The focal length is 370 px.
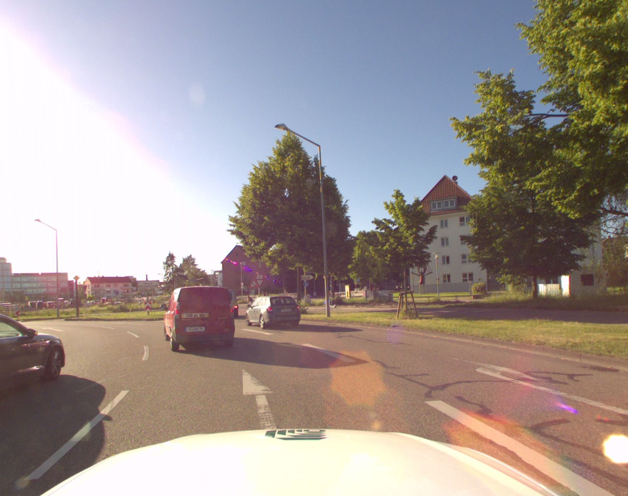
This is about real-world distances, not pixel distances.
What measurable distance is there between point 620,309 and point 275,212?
56.8 feet

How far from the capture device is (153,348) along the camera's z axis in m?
10.3

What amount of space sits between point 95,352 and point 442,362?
914 cm

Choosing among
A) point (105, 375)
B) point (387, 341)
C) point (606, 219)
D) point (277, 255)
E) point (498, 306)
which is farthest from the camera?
point (277, 255)

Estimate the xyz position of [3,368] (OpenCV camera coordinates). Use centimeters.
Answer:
(-459, 173, 500)

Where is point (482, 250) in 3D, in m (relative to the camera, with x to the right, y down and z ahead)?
(10.23, 0.24, 23.43)

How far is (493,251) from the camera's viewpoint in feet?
66.5

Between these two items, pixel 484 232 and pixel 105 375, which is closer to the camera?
pixel 105 375

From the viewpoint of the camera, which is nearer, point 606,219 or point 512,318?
point 512,318

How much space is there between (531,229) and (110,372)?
800 inches

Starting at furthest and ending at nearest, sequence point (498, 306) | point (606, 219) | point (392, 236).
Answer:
1. point (606, 219)
2. point (498, 306)
3. point (392, 236)

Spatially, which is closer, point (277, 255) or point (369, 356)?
point (369, 356)

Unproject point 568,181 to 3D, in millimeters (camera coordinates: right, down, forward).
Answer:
(6279, -1587, 9858)

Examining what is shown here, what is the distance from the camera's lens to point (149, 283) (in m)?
29.4

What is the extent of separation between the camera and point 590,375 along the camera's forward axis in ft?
20.2

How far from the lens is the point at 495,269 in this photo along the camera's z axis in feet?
73.0

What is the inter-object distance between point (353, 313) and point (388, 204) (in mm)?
6714

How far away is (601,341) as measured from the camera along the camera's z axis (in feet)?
27.2

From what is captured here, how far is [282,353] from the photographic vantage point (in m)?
8.92

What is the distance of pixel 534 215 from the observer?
20073mm

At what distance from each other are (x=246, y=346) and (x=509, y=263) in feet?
53.4

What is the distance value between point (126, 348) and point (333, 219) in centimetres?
1623

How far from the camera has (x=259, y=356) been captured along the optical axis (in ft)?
27.6
